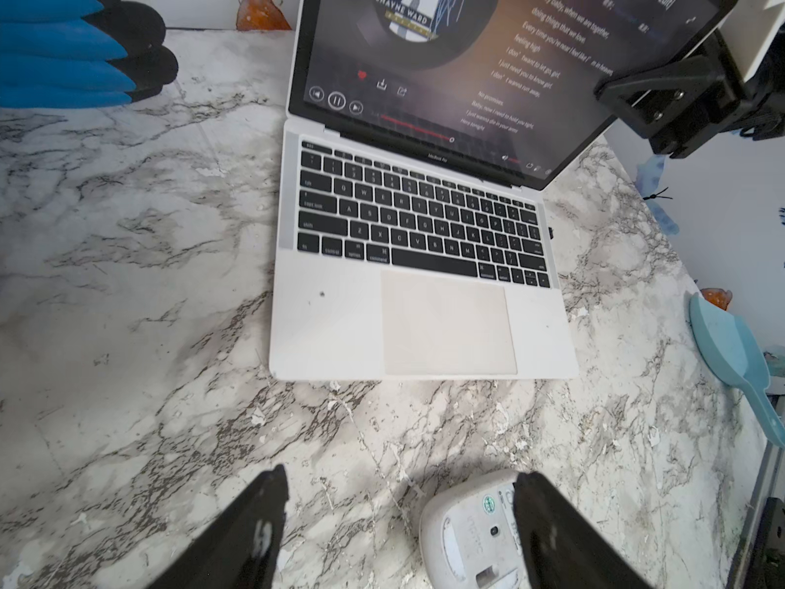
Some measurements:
**In the camera's image, would moving the silver laptop located at (442,106) straight to the left head it toward the blue glove located at (10,53)?**
yes

**To push the blue glove located at (10,53) toward the silver laptop located at (442,106), should I put my hand on the left or right side of the blue glove located at (10,53), as seen from the camera?**
left

**If a background remover erased everything farther away than the nearer of the blue glove located at (10,53) and the silver laptop located at (442,106), would the blue glove located at (10,53) be erased?**
no

